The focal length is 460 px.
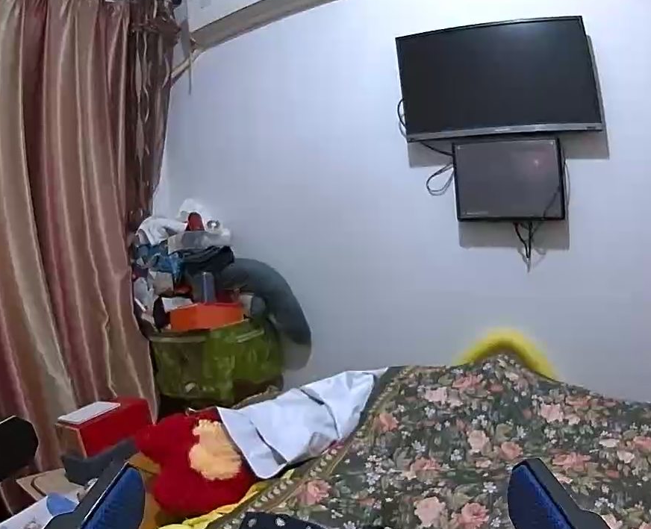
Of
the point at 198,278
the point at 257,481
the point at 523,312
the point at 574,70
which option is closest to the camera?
the point at 257,481

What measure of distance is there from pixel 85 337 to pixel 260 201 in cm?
100.4

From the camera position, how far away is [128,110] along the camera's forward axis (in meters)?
2.125

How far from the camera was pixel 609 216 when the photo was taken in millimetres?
1410

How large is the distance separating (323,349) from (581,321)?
111.4 cm

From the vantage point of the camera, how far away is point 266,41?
2046 mm

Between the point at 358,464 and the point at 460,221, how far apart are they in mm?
1121

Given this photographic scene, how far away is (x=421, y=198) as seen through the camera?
1767 mm

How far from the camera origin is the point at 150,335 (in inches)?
73.93

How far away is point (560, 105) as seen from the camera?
4.603 ft

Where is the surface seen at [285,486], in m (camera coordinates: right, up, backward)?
(-0.066, -0.361, -0.685)

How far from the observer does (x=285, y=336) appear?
2.061 m

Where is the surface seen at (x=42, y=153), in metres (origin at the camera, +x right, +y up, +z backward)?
(-1.218, 0.529, -1.692)

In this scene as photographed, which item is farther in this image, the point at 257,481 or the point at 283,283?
the point at 283,283

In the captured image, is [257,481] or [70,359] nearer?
[257,481]

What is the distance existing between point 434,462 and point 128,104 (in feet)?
7.169

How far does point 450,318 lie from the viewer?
1750mm

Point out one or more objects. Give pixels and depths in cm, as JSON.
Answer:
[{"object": "white cloth", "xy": [304, 418], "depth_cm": 94.0}, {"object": "red plush toy", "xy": [192, 462], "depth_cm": 76.0}]
